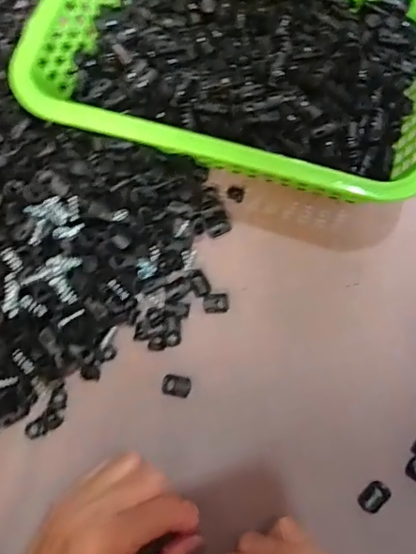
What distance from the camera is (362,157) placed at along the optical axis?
1.282 ft

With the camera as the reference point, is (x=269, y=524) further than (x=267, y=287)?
No

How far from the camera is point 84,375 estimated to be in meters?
0.390

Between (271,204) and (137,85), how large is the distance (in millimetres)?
137

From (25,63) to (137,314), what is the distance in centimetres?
19.2

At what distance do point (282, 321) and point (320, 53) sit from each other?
202mm

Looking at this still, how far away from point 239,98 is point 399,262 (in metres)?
0.174

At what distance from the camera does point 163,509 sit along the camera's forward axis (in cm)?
33.8

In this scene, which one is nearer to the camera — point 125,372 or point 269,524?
point 269,524

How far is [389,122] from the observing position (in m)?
0.389

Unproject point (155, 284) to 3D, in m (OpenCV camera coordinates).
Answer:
(-0.038, 0.005, 0.397)

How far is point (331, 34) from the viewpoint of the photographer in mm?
404

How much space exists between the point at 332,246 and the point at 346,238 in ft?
0.044

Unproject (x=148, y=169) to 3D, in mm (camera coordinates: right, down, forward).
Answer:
(-43, -79, 397)

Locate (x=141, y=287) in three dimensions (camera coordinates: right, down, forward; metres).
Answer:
(-0.048, 0.007, 0.396)

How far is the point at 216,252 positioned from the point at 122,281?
7.5 cm

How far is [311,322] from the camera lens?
1.294 feet

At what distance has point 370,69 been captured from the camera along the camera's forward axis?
389 mm

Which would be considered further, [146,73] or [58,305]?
[146,73]

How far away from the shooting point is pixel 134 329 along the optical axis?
39.9 cm

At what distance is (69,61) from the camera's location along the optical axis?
41.5 centimetres
